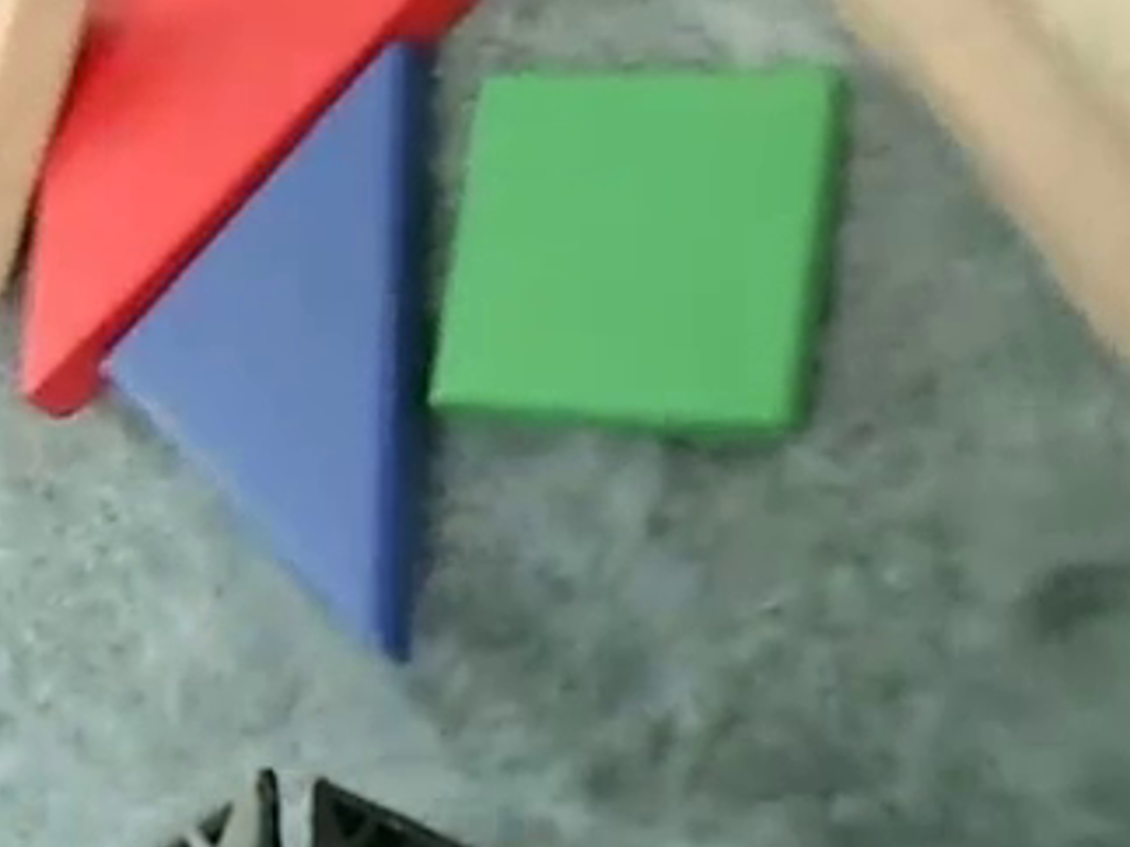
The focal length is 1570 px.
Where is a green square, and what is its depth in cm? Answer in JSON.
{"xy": [648, 243], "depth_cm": 14.6}
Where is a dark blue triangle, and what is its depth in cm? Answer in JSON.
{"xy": [299, 362], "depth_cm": 15.7}
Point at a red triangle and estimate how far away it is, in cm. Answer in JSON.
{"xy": [218, 12], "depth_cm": 16.7}
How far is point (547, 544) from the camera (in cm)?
15.3
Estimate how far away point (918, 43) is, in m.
0.145
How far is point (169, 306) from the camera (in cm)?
16.3
